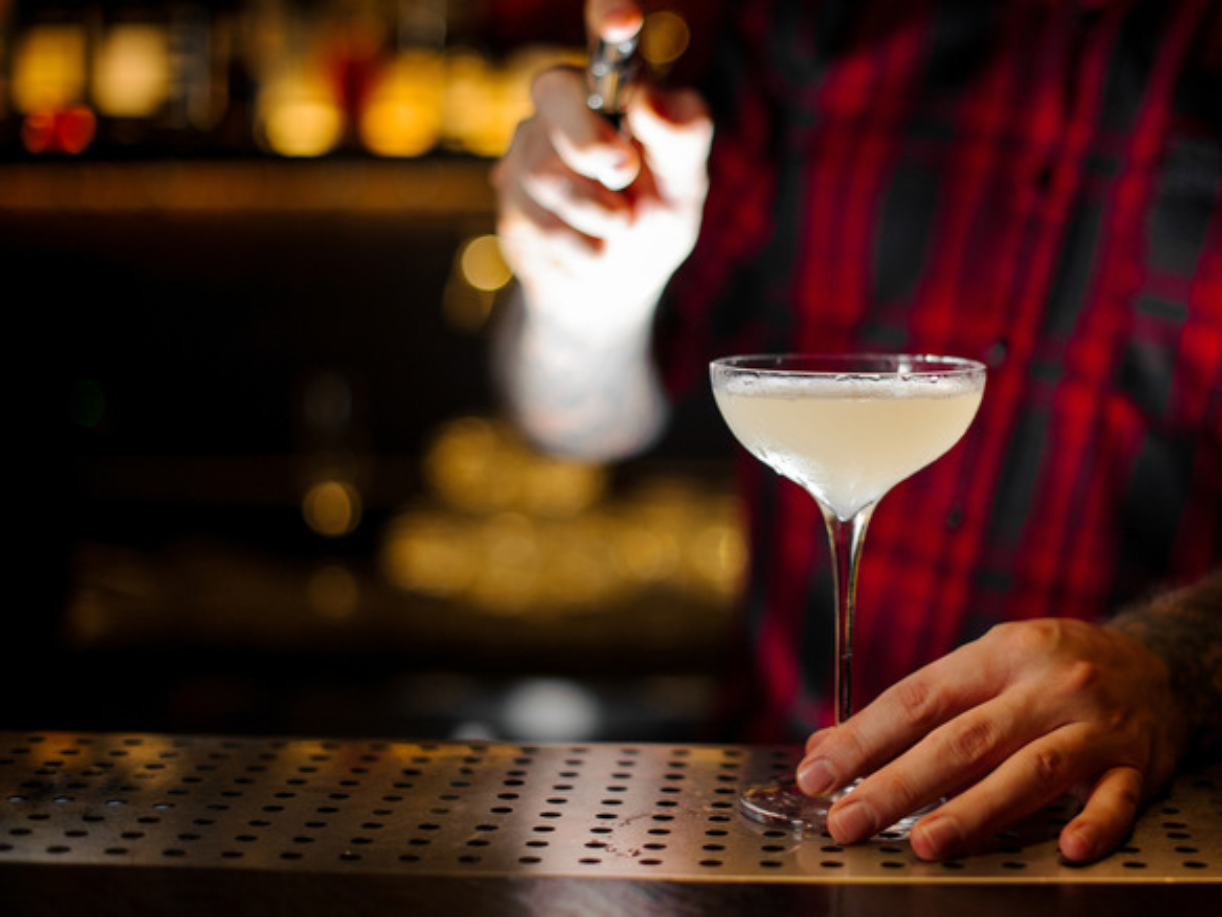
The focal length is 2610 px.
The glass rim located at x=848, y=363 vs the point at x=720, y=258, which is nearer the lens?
The glass rim located at x=848, y=363

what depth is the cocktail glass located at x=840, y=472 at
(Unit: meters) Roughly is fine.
0.90 m

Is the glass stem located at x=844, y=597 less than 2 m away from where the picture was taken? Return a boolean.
True

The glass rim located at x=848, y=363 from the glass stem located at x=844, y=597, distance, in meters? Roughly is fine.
0.09 m

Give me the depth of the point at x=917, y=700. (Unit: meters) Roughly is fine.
0.86 m

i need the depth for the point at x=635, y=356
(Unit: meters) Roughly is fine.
1.30 m

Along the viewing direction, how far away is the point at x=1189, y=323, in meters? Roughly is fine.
1.21 m

